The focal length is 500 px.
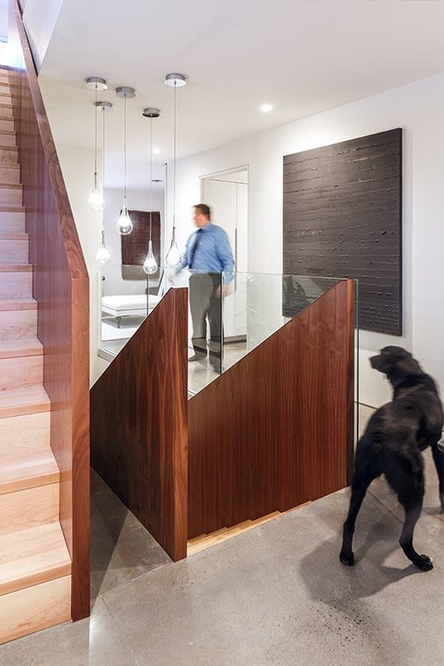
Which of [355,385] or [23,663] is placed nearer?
[23,663]

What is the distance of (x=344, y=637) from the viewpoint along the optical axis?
143cm

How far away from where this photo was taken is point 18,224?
258 cm

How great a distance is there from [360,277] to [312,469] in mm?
1910

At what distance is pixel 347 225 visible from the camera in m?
4.12

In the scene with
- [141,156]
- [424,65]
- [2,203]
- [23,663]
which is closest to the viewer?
[23,663]

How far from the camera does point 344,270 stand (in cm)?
418

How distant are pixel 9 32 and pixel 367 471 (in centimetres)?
404

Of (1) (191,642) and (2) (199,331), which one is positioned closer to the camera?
(1) (191,642)

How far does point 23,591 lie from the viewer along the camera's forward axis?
1.37 metres

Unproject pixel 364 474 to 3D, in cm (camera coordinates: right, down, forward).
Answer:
(48, 48, 170)

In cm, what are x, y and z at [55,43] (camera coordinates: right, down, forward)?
(-104, -180, 312)

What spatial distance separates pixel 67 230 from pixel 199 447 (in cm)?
175

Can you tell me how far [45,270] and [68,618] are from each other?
1164 millimetres

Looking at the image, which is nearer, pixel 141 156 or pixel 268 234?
pixel 268 234

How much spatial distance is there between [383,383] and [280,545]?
226cm

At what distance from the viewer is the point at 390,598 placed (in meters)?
1.60

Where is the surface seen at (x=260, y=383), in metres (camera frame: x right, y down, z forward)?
(0.21, 0.28, 2.79)

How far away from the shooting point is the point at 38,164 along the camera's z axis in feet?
6.84

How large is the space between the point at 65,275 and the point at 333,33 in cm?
233

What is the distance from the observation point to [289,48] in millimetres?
3053

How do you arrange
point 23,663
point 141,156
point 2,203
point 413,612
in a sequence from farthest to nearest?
point 141,156
point 2,203
point 413,612
point 23,663

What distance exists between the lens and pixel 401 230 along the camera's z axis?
371cm
